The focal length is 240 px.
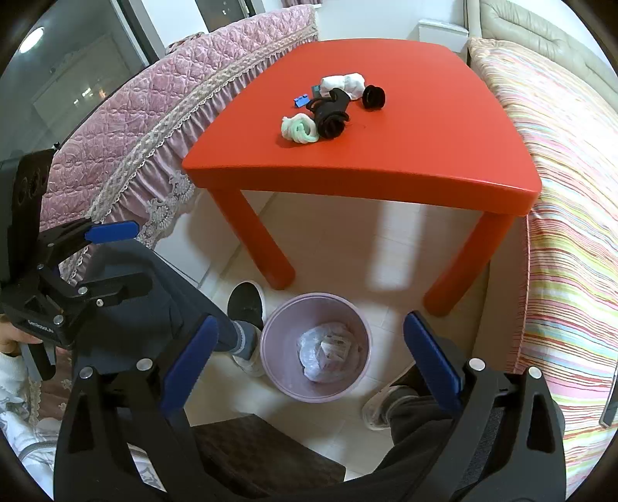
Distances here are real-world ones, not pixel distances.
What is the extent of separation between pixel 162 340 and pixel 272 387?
404mm

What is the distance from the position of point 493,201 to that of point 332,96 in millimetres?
235

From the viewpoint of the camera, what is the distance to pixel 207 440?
0.914 ft

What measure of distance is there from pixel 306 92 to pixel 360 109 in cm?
12.7

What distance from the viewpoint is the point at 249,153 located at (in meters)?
0.29

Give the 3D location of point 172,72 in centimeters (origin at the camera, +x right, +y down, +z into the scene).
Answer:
(-27.5, -36.1, 31.9)

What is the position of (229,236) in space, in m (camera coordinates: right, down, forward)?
(-0.250, -0.045, 0.726)

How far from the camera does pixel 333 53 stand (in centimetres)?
48.0

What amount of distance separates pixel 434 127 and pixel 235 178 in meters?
0.27

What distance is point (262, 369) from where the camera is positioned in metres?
0.57

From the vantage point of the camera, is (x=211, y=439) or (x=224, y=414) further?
(x=224, y=414)

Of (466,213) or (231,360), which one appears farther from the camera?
(466,213)

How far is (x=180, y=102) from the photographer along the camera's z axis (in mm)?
375

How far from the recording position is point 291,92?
0.37 metres

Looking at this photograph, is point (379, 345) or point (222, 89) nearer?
point (222, 89)

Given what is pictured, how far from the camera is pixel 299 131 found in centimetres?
25.4

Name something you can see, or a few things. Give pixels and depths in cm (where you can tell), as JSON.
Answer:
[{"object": "lilac waste bin", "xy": [274, 348], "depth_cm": 46.4}, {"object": "green-white roll", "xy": [299, 129], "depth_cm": 25.2}, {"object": "striped bed", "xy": [568, 216]}, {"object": "red table", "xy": [444, 155], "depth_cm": 21.8}, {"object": "black ring", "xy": [374, 97]}, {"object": "dark stool", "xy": [263, 448], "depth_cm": 35.6}]

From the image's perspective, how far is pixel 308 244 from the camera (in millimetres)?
752
